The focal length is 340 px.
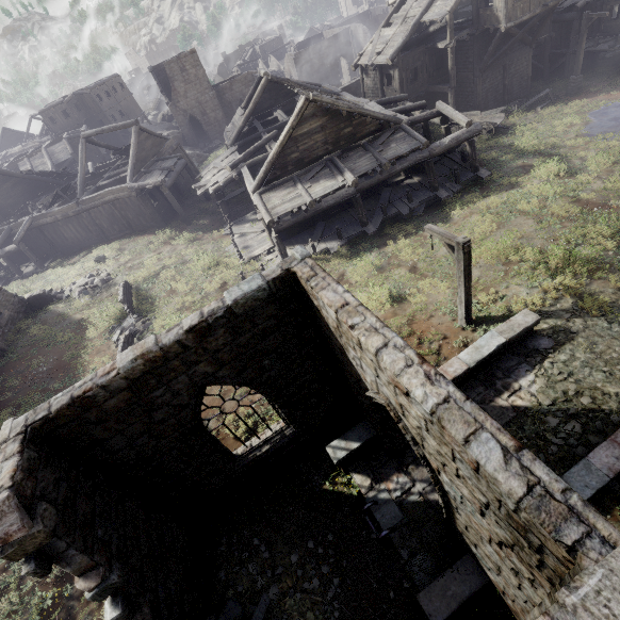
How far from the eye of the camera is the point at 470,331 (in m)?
11.0

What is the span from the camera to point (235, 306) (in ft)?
20.0

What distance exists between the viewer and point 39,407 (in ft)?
18.9

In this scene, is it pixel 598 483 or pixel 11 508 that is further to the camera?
pixel 598 483

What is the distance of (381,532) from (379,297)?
7.97 metres

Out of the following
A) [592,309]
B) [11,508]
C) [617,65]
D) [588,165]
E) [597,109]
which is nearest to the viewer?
[11,508]

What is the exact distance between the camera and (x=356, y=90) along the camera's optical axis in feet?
120

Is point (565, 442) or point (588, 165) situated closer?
point (565, 442)

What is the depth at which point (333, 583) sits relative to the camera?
7.26 meters

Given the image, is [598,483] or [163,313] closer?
[598,483]

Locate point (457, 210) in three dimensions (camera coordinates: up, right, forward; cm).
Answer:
(491, 720, 1672)

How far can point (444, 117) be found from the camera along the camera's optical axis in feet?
60.8

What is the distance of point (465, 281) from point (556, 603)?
8.29m

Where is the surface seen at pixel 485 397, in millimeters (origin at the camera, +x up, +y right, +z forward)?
(-2217, 4450, 8895)

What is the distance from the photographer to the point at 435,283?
1332cm

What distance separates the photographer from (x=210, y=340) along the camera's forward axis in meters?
6.28

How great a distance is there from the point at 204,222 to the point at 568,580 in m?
25.1

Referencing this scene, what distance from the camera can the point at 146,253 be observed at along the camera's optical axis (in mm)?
22481

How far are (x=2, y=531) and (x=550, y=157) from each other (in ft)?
79.6

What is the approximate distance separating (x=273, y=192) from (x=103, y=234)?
16.1 m

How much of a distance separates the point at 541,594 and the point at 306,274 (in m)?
5.00

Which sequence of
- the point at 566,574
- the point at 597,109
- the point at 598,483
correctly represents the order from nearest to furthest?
the point at 566,574 < the point at 598,483 < the point at 597,109

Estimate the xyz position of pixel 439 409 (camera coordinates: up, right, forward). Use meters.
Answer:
(-1.04, 1.35, 3.65)
